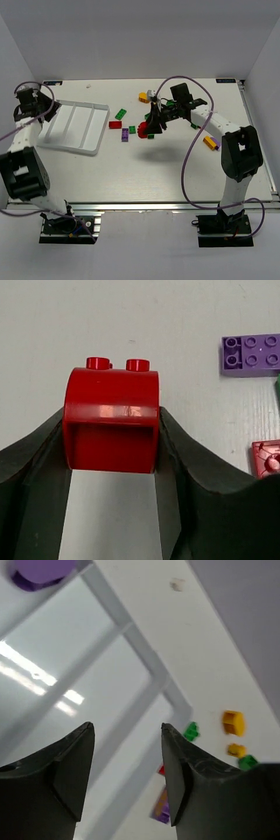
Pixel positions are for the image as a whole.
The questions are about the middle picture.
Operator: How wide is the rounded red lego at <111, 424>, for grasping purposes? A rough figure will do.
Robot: ~0.03 metres
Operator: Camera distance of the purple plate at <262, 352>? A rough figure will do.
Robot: ~0.28 metres
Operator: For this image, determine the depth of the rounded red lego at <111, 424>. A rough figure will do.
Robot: ~0.12 metres
